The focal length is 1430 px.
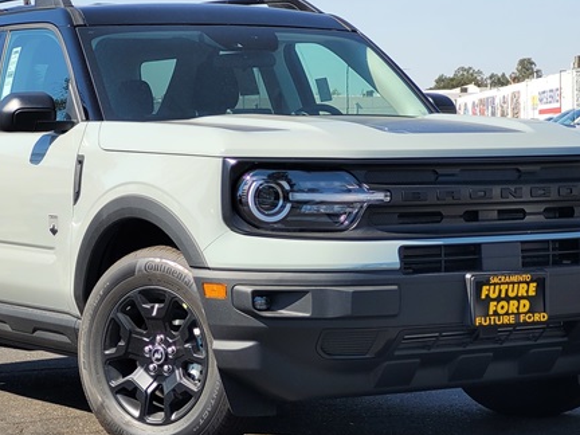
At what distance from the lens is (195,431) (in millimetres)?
5360

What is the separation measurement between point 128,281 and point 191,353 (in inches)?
16.1

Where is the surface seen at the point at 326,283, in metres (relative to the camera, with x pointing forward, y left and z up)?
(5.05, -0.13, -0.23)

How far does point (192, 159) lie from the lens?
537cm

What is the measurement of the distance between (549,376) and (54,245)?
2.17 meters

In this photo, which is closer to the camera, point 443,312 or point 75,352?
point 443,312

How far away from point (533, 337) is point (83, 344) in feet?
5.90

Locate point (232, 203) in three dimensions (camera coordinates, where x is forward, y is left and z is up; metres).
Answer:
(5.21, 0.21, 0.05)

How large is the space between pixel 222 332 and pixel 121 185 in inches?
34.3

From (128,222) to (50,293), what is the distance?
0.69 m

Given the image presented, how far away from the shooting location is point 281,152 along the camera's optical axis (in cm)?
517

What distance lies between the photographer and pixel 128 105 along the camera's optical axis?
20.3 feet

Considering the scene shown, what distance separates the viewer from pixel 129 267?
221 inches

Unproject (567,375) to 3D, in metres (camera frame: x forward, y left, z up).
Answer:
(5.66, -1.09, -0.62)

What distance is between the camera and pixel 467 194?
536cm

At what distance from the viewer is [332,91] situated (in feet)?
22.5

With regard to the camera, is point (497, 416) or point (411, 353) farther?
point (497, 416)

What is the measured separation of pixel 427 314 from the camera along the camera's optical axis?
16.9 ft

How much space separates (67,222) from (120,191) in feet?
1.46

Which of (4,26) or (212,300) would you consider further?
(4,26)

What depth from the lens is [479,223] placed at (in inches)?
212
